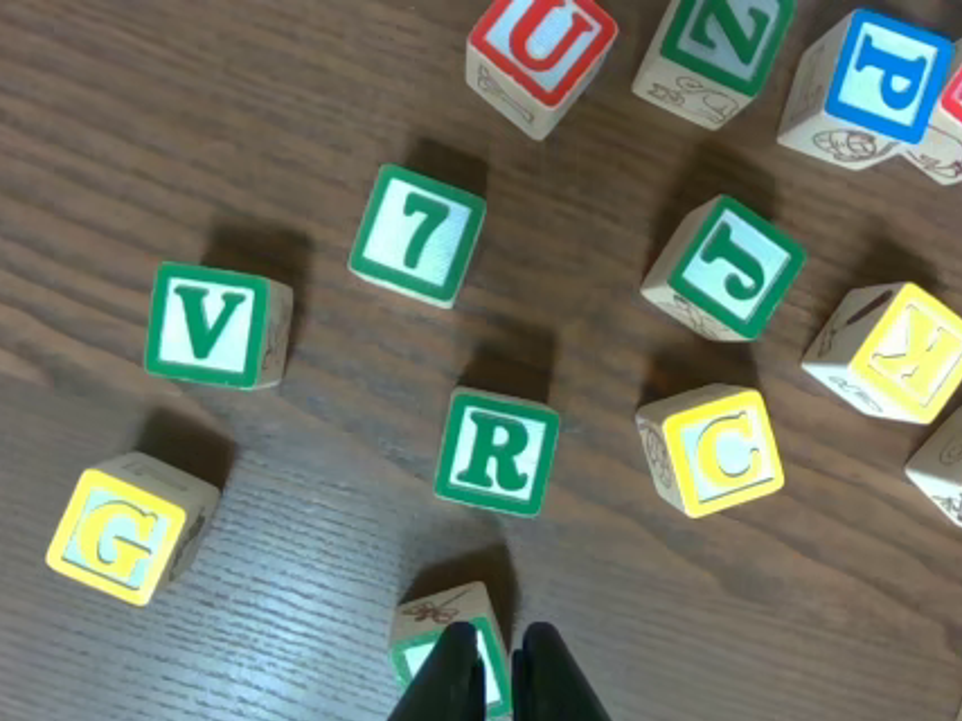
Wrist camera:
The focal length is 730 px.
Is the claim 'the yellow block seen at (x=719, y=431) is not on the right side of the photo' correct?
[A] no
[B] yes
A

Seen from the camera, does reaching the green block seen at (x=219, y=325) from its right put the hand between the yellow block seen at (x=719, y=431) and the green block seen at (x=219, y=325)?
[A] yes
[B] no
A

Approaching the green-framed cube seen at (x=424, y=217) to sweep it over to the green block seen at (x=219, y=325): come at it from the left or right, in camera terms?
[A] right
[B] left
A

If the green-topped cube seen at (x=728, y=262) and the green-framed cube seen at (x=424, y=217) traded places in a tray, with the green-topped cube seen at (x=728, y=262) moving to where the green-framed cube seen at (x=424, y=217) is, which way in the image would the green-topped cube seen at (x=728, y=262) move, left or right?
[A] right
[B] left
B

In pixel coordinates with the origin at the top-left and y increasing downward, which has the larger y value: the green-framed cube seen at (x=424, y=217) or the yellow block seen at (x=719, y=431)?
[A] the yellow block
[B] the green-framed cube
A

